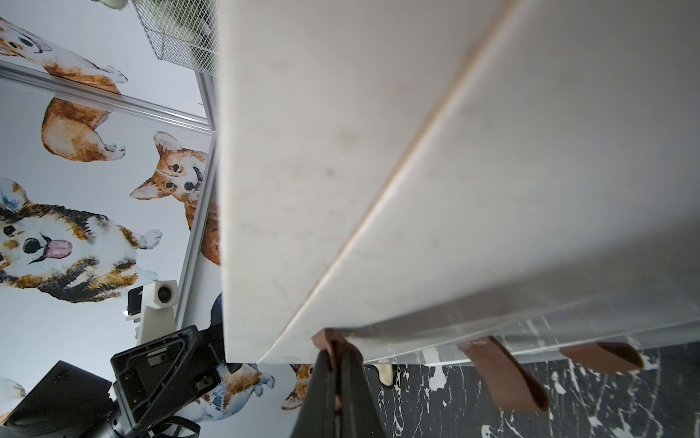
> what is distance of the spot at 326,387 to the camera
2.9 inches
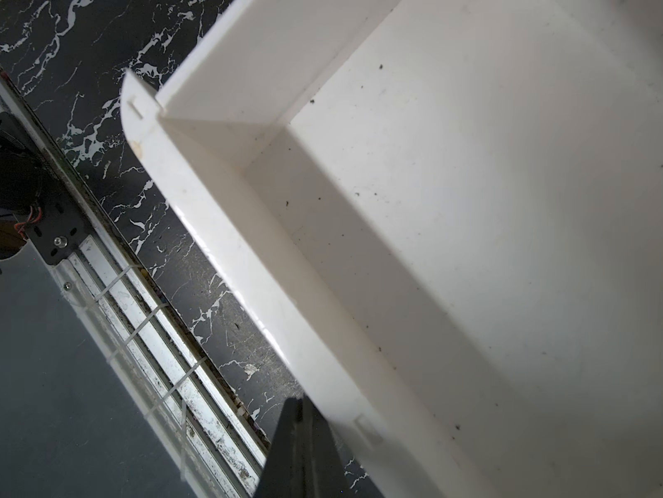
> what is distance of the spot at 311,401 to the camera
3.5 inches
